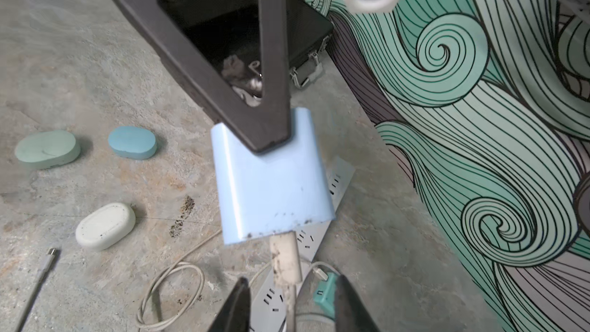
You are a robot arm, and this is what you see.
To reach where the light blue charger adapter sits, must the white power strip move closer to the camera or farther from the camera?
closer
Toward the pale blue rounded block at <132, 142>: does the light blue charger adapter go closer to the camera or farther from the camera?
farther
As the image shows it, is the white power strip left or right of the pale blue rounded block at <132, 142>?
right
